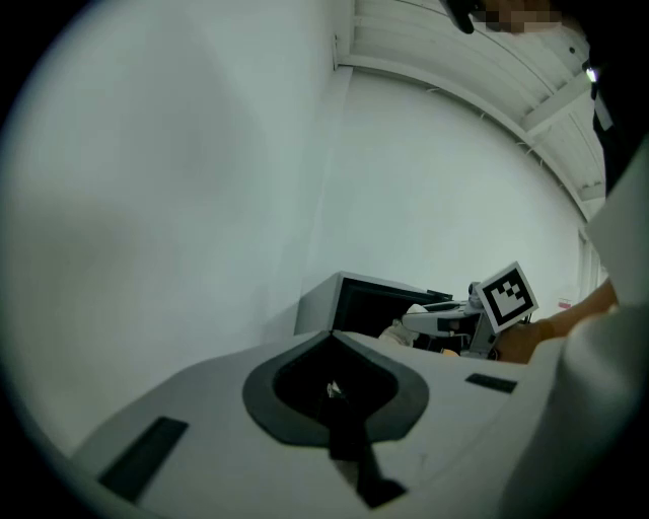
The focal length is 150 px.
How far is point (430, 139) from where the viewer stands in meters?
0.80

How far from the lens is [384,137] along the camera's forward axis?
0.82 metres

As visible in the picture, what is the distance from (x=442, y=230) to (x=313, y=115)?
108.1cm

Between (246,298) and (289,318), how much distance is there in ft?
0.97

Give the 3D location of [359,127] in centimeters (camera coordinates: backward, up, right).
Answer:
(-83.0, 86.9, 21.4)

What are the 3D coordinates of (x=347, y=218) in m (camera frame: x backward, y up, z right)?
(-0.825, 0.214, 0.110)

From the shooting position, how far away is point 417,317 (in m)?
0.20

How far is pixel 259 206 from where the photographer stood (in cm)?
51.6

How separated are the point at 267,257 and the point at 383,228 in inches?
24.62

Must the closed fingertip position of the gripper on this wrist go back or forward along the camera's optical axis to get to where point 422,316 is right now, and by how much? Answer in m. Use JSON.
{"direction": "forward", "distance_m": 0.088}

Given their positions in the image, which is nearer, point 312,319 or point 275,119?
point 275,119

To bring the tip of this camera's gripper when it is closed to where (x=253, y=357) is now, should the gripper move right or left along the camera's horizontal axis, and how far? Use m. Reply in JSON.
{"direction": "left", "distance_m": 0.047}

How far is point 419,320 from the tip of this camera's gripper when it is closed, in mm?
165

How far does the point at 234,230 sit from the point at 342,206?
1.912 ft

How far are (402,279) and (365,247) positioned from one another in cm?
27.5

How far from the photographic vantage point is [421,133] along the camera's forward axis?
808 millimetres

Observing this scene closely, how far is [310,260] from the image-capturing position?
82.9cm

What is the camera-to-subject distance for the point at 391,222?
0.81 metres

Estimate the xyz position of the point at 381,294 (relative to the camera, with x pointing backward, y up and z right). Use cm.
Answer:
(-47.0, -12.1, 17.5)

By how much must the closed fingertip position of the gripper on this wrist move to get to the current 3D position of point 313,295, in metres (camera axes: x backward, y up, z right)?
(-0.716, -0.159, -0.083)

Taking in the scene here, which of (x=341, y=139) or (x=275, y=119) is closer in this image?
(x=275, y=119)

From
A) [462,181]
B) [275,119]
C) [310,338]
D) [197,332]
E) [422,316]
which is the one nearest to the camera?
[310,338]

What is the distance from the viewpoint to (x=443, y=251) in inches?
31.20

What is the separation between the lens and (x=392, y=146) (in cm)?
81.8

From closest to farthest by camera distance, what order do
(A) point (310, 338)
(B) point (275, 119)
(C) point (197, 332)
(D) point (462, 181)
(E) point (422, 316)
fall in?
(A) point (310, 338) < (E) point (422, 316) < (C) point (197, 332) < (B) point (275, 119) < (D) point (462, 181)

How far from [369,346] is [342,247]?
75.1 cm

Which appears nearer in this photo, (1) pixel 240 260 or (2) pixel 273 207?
(1) pixel 240 260
